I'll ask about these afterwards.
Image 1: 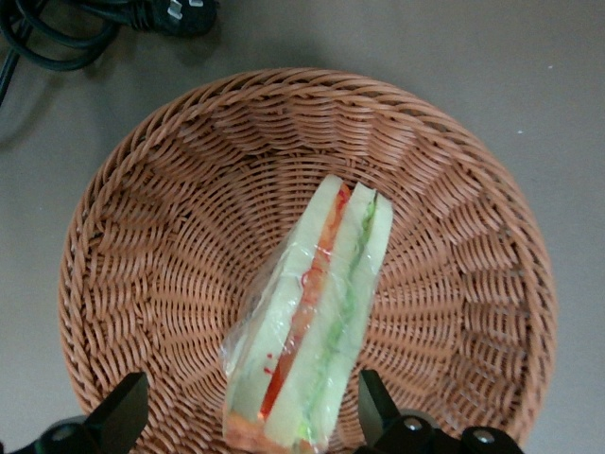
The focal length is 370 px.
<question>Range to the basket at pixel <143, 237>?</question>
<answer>24.3 centimeters.</answer>
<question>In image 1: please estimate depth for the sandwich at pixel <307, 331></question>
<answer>17.6 centimeters.</answer>
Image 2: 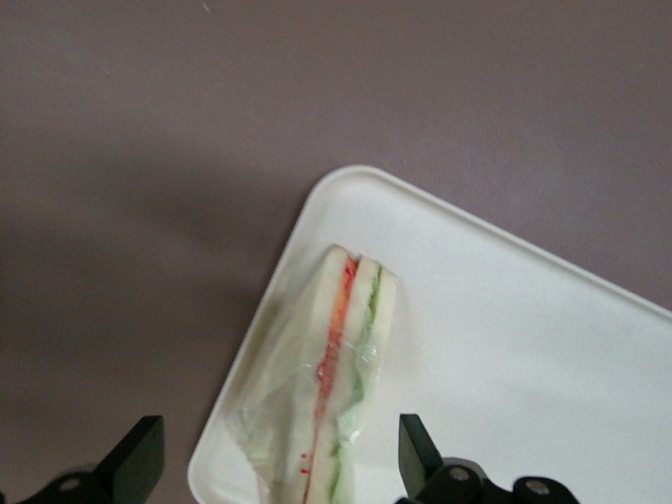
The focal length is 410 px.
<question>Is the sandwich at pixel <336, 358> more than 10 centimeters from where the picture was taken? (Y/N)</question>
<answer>Y.</answer>
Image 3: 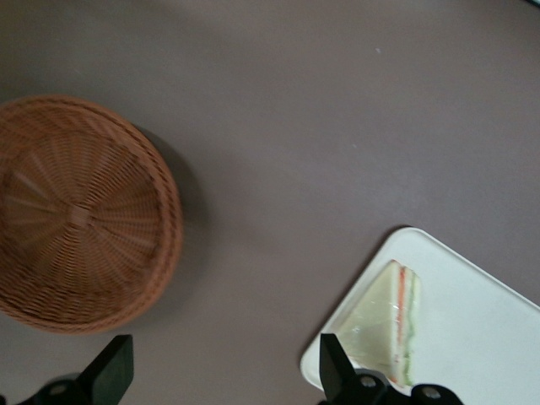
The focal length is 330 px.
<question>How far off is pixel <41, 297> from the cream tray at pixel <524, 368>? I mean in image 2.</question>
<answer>33.4 centimeters.</answer>
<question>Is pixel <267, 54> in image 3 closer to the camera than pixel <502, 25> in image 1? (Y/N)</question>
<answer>N.</answer>
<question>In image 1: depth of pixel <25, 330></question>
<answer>29.1 centimeters.</answer>
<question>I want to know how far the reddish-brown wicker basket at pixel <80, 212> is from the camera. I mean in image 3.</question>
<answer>43.0 centimeters.</answer>
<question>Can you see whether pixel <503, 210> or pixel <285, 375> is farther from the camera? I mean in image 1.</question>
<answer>Pixel <503, 210>.</answer>
